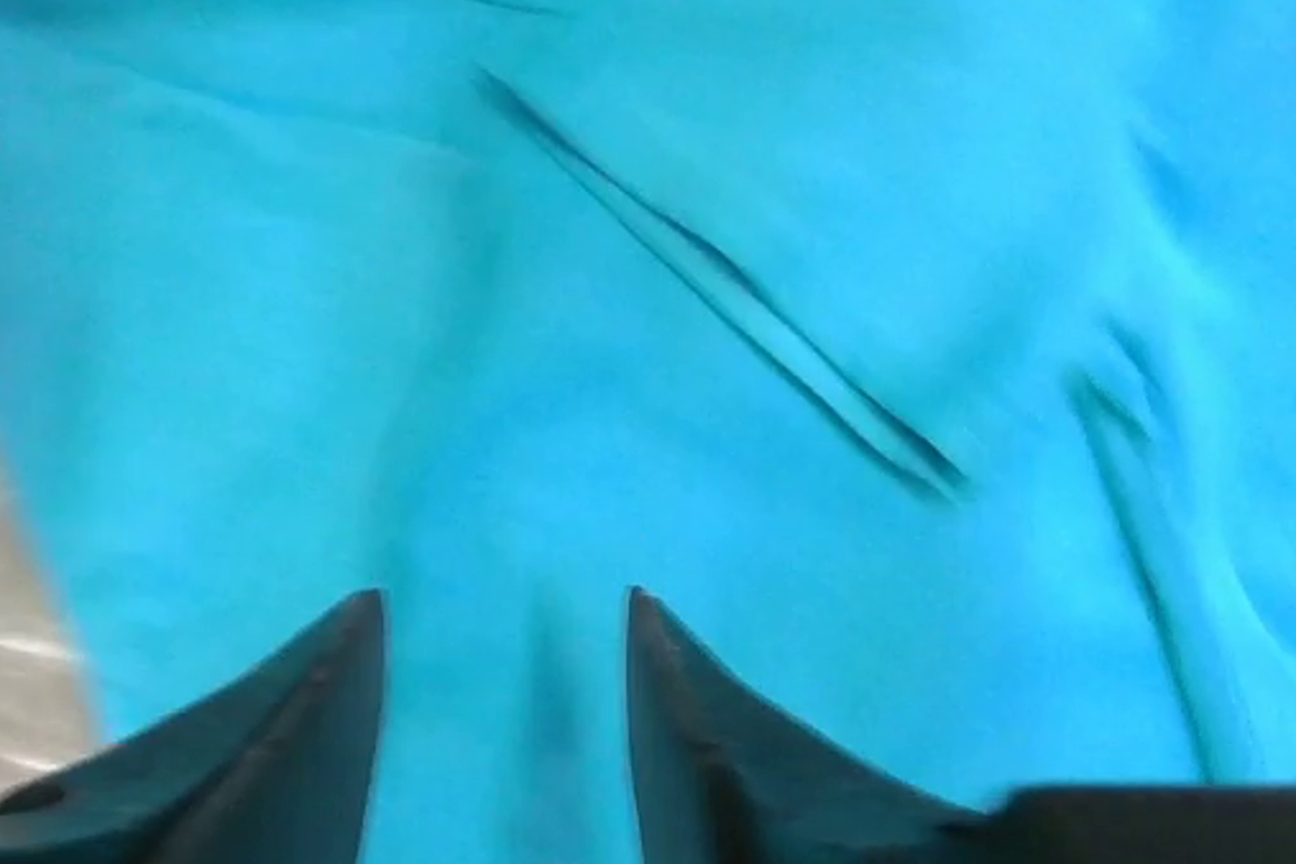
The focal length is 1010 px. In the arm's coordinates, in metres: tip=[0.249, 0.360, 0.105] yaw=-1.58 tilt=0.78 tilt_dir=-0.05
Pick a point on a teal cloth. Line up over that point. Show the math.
Teal cloth: at (814, 262)
Spot straight below the gripper: (502, 535)
Error right in the picture ~ 0.071 m
Error up in the picture ~ 0.064 m
Picture right, in the arm's axes = (cos(yaw), sin(yaw)) = (cos(-1.58), sin(-1.58)) = (-0.009, -1.000)
Picture up, in the arm's axes = (-sin(yaw), cos(yaw)) = (1.000, -0.009)
Move = error right * picture right + error up * picture up = 0.071 * (-0.009, -1.000) + 0.064 * (1.000, -0.009) = (0.063, -0.072) m
Goal = tip + move = (0.249, 0.360) + (0.063, -0.072) = (0.312, 0.288) m
Distance to move = sqrt(0.063**2 + (-0.072)**2) = 0.096 m
Lined up to begin with (within 0.02 m)? 0.096 >= 0.02, so no
